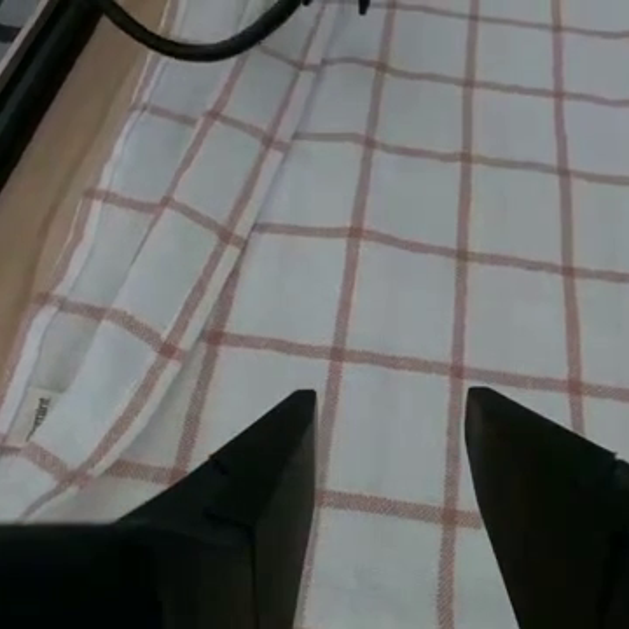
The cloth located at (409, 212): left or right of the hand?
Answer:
Right.
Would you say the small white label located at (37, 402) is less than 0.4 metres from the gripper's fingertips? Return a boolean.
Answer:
True
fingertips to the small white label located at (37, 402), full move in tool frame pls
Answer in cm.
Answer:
Left: 15.2 centimetres; down: 6.8 centimetres; forward: 13.2 centimetres.
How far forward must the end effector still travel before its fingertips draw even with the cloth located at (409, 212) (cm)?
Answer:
20.6 centimetres.
